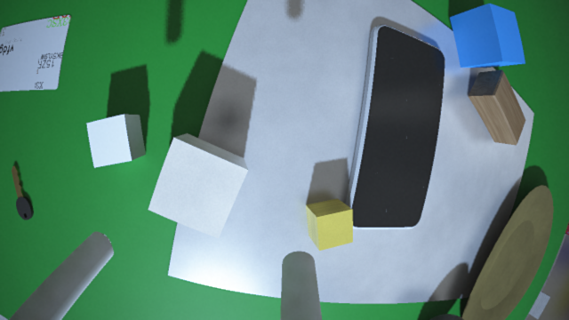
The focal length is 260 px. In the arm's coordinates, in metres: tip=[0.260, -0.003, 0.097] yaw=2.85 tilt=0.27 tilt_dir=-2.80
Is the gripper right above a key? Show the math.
Key: at (21, 200)
Going straight down, the gripper lands at: (200, 211)
Error right in the picture ≈ -0.157 m
Error up in the picture ≈ -0.010 m (as if seen from straight overhead; perspective puts the point's pixel above the landing spot)
Picture right, in the arm's axes = (cos(yaw), sin(yaw)) = (cos(2.85), sin(2.85)) = (-0.958, 0.287)
Picture up, in the arm's axes = (-sin(yaw), cos(yaw)) = (-0.287, -0.958)
Move = error right · picture right + error up · picture up = -0.157 · (-0.958, 0.287) + (-0.010) · (-0.287, -0.958) = (0.153, -0.035) m
Goal = tip + move = (0.260, -0.003) + (0.153, -0.035) = (0.413, -0.038) m
Distance to move = √(0.153² + (-0.035)²) = 0.157 m
Lined up (within 0.02 m)? 0.157 ≥ 0.02, so no
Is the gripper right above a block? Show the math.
Block: at (198, 184)
Going straight down, the gripper lands at: (200, 211)
Error right in the picture ≈ -0.001 m
Error up in the picture ≈ 0.013 m
Picture right, in the arm's axes = (cos(yaw), sin(yaw)) = (cos(2.85), sin(2.85)) = (-0.958, 0.287)
Picture up, in the arm's axes = (-sin(yaw), cos(yaw)) = (-0.287, -0.958)
Move = error right · picture right + error up · picture up = -0.001 · (-0.958, 0.287) + 0.013 · (-0.287, -0.958) = (-0.003, -0.013) m
Goal = tip + move = (0.260, -0.003) + (-0.003, -0.013) = (0.257, -0.016) m
Distance to move = √((-0.003)² + (-0.013)²) = 0.013 m
Lined up (within 0.02 m)? 0.013 < 0.02, so yes
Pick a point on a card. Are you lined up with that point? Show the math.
Card: at (33, 54)
Going straight down, the gripper lands at: (200, 211)
Error right in the picture ≈ -0.139 m
Error up in the picture ≈ 0.099 m
Picture right, in the arm's axes = (cos(yaw), sin(yaw)) = (cos(2.85), sin(2.85)) = (-0.958, 0.287)
Picture up, in the arm's axes = (-sin(yaw), cos(yaw)) = (-0.287, -0.958)
Move = error right · picture right + error up · picture up = -0.139 · (-0.958, 0.287) + 0.099 · (-0.287, -0.958) = (0.105, -0.135) m
Goal = tip + move = (0.260, -0.003) + (0.105, -0.135) = (0.365, -0.138) m
Distance to move = √(0.105² + (-0.135)²) = 0.171 m
Lined up (within 0.02 m)? 0.171 ≥ 0.02, so no
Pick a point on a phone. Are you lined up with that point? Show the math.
Phone: at (396, 131)
Going straight down, the gripper lands at: (200, 211)
Error right in the picture ≈ 0.126 m
Error up in the picture ≈ 0.038 m
Picture right, in the arm's axes = (cos(yaw), sin(yaw)) = (cos(2.85), sin(2.85)) = (-0.958, 0.287)
Picture up, in the arm's axes = (-sin(yaw), cos(yaw)) = (-0.287, -0.958)
Move = error right · picture right + error up · picture up = 0.126 · (-0.958, 0.287) + 0.038 · (-0.287, -0.958) = (-0.132, 0.000) m
Goal = tip + move = (0.260, -0.003) + (-0.132, 0.000) = (0.128, -0.003) m
Distance to move = √((-0.132)² + 0.000²) = 0.132 m
Lined up (within 0.02 m)? 0.132 ≥ 0.02, so no
